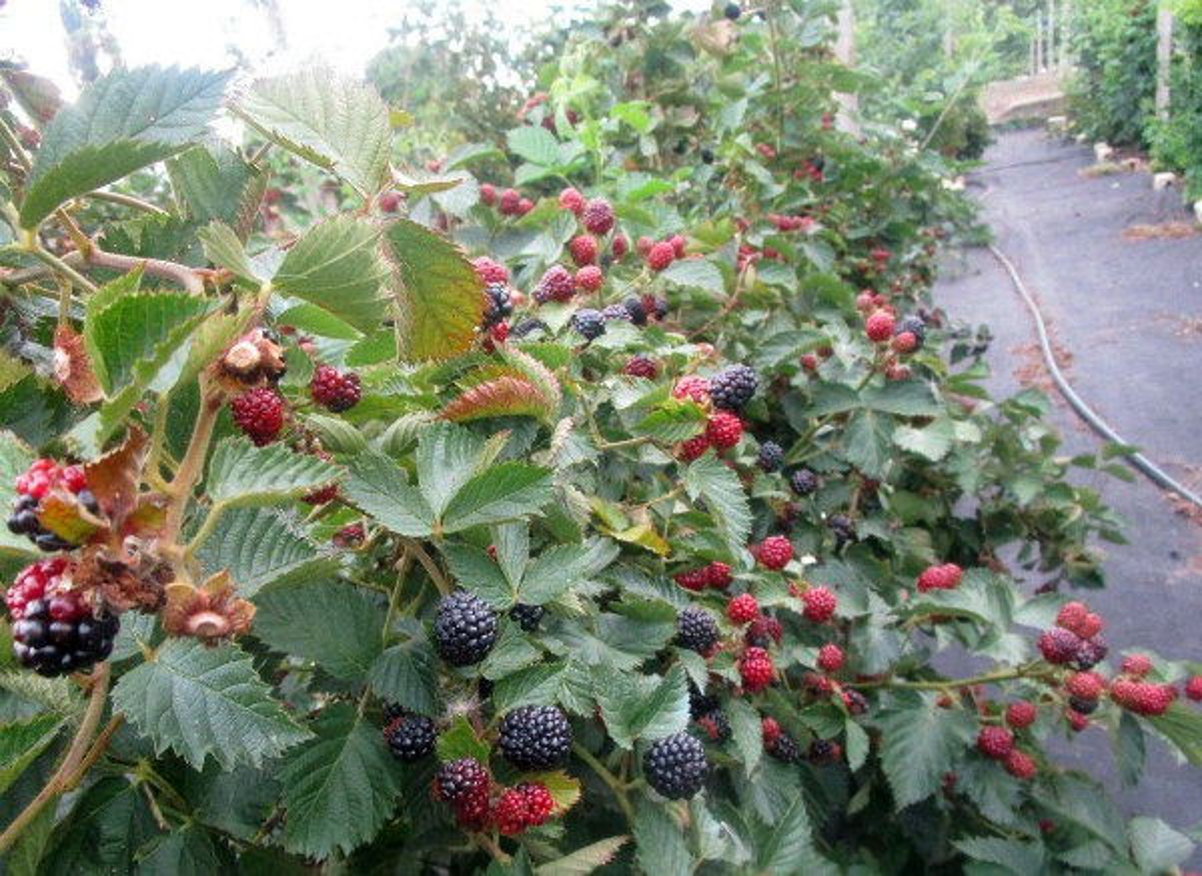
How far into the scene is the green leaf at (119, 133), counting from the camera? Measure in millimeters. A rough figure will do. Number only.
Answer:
291
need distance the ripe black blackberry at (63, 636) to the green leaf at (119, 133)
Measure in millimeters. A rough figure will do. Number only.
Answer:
143
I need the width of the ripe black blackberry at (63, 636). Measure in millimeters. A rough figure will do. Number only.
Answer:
22
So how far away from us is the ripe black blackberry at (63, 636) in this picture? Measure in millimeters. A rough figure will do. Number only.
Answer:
219
